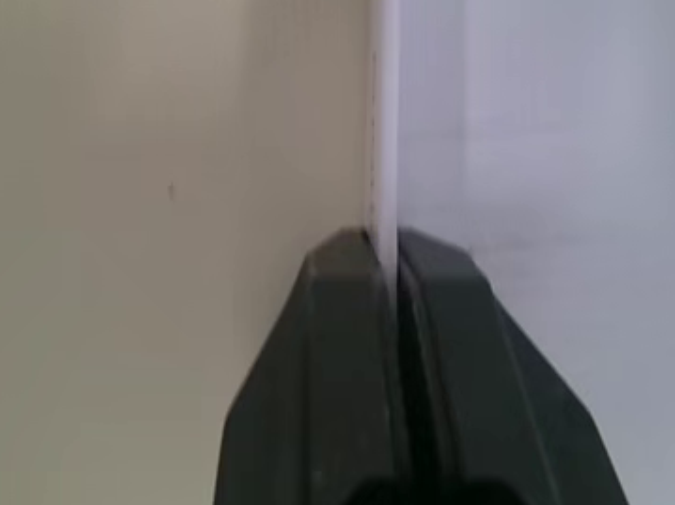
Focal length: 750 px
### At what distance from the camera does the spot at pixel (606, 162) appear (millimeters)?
107 mm

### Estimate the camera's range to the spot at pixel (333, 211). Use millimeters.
107 mm

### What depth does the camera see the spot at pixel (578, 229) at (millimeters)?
109 mm

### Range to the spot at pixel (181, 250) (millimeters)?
106 mm

